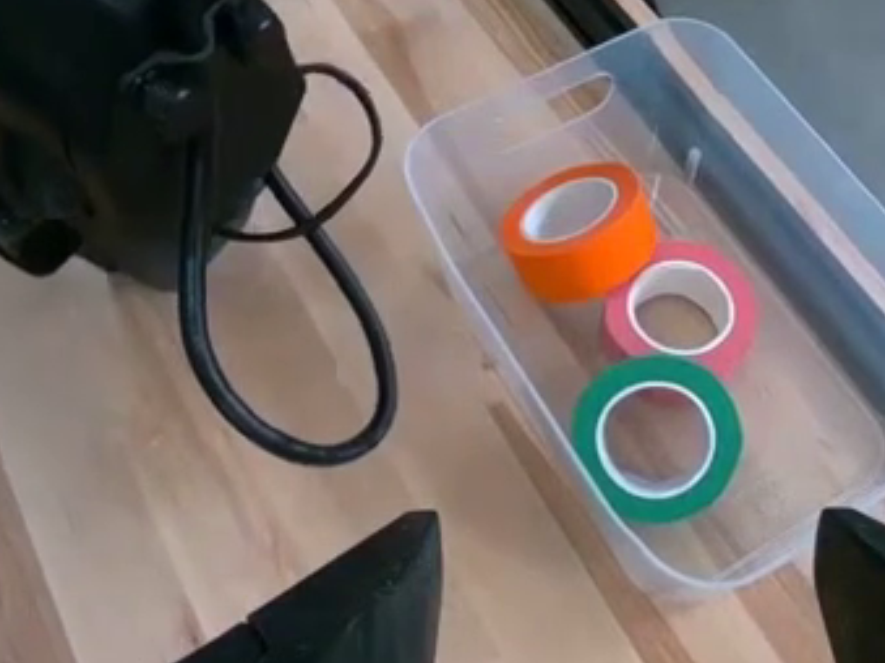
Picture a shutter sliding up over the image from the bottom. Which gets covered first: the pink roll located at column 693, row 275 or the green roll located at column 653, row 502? the green roll
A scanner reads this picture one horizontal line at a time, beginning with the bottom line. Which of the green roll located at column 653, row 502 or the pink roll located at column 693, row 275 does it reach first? the green roll
